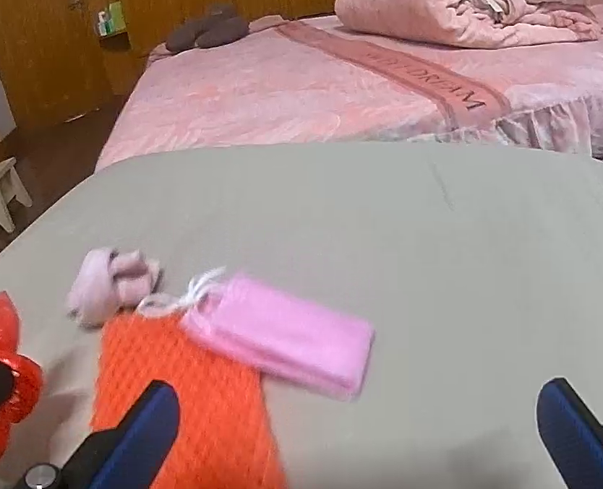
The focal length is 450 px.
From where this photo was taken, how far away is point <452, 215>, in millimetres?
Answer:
295 mm
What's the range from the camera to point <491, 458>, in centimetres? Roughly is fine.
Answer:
15 cm
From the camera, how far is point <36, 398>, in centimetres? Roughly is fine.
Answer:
18 cm
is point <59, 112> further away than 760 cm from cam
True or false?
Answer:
false
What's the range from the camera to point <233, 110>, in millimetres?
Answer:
790 mm
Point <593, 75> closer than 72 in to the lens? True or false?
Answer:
true
